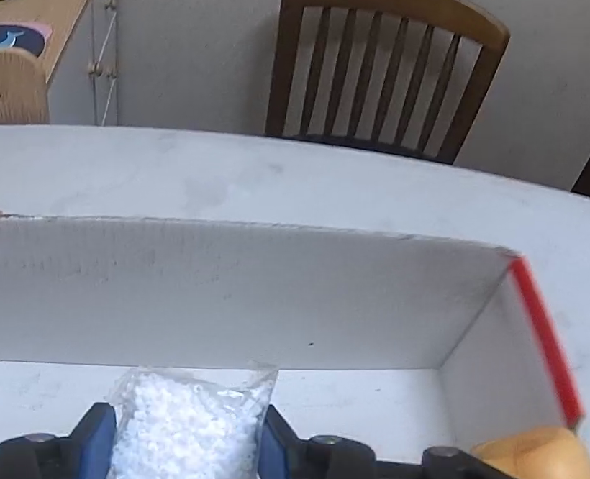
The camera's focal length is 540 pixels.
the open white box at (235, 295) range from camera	25.9 centimeters
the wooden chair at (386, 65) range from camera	105.1 centimeters
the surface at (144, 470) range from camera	13.0 centimeters
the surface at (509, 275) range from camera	26.5 centimeters
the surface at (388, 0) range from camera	91.8 centimeters
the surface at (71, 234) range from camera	21.6 centimeters
